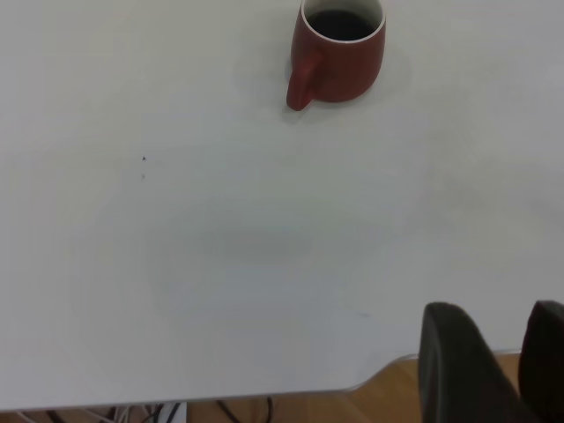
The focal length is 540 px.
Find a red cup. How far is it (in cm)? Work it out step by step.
Position in the image: (340, 54)
Endpoints: (291, 55), (382, 55)
Size in the image = 382 - 291 = 91 px
True size ≈ 9.1 cm
Distance from the camera = focal length × true size / size in the image = 540 × 9.1 / 91 = 54.0 cm
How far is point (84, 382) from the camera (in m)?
0.448
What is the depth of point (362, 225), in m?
0.510
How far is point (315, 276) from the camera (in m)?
0.489
